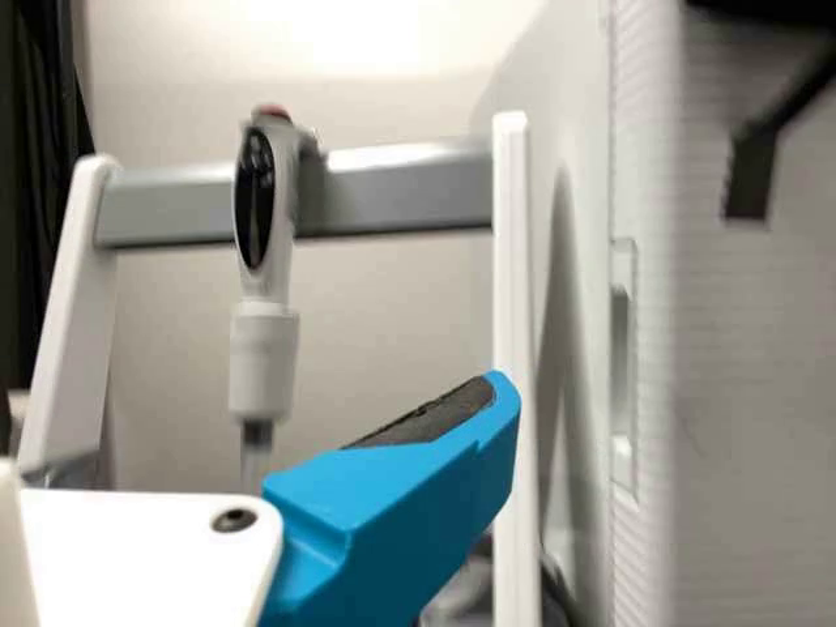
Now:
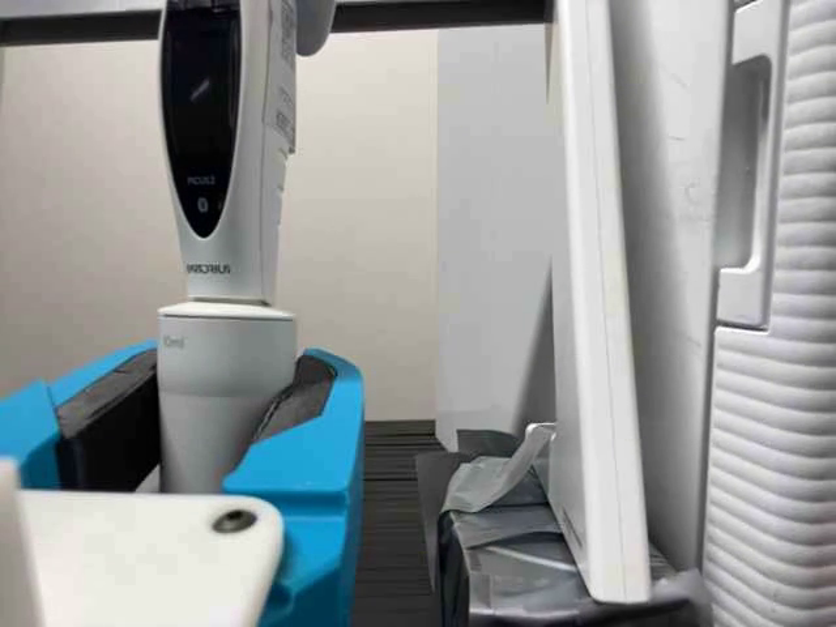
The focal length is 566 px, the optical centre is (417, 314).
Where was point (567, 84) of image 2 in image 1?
[497, 293]
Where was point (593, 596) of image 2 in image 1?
out of view
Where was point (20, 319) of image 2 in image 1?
[145, 383]
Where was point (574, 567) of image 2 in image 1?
out of view
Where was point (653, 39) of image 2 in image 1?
[575, 249]
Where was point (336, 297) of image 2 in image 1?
[403, 369]
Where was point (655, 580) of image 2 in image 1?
out of view
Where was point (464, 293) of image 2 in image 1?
hidden
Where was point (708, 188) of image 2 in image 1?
[604, 376]
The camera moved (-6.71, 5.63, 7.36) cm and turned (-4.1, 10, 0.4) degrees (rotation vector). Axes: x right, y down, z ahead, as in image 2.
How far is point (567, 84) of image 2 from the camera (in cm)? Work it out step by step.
Same point in image 1: (497, 293)
Lens distortion: small
With the camera's turn undone = (497, 293) rotated by (4.1, -10, -0.4) degrees = (398, 252)
Parallax in x = 398 - 567 = -169 px
Pixels from centre = 398 - 417 = -19 px
Depth = (focal length · move right - pixels from centre · move ahead) / parallax = (566 · (-6.71) - (-19) · 7.36) / (-169) = (-3797.86 - (-139.84)) / (-169) = -3658.02 / (-169) = 21.6 cm
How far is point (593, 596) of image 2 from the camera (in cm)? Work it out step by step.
Same point in image 1: out of view, so can't triangulate
Depth ≈ 19.6 cm
